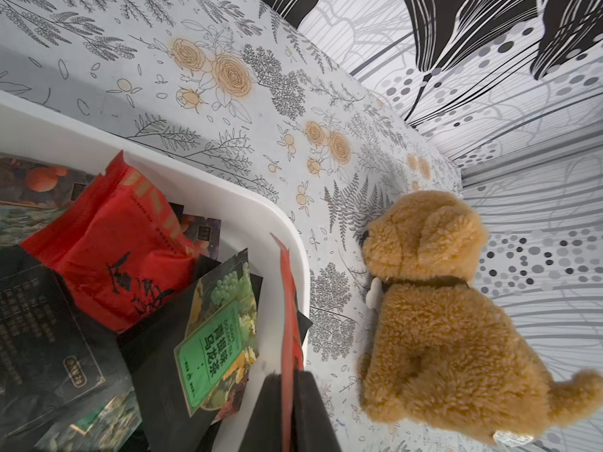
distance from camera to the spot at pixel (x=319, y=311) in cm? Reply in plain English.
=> From the look of it, the spot at pixel (x=319, y=311) is 28 centimetres from the camera.
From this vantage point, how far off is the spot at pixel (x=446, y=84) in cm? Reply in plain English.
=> Measured from the camera, the spot at pixel (x=446, y=84) is 42 centimetres away.
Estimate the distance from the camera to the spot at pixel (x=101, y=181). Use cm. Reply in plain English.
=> The spot at pixel (x=101, y=181) is at a depth of 11 centimetres.
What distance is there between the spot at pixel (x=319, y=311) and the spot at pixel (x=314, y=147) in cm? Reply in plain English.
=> The spot at pixel (x=319, y=311) and the spot at pixel (x=314, y=147) are 17 centimetres apart.
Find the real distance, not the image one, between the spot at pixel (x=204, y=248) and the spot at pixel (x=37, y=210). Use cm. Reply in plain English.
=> The segment joining the spot at pixel (x=204, y=248) and the spot at pixel (x=37, y=210) has a length of 9 centimetres.
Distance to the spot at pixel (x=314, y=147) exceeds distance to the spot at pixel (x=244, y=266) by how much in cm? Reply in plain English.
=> The distance from the camera to the spot at pixel (x=314, y=147) exceeds that to the spot at pixel (x=244, y=266) by 15 centimetres.
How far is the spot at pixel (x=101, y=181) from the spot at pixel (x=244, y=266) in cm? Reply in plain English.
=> From the spot at pixel (x=101, y=181) to the spot at pixel (x=244, y=266) it is 9 centimetres.
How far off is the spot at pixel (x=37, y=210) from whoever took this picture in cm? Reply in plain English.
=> The camera's distance to the spot at pixel (x=37, y=210) comes out to 12 centimetres.
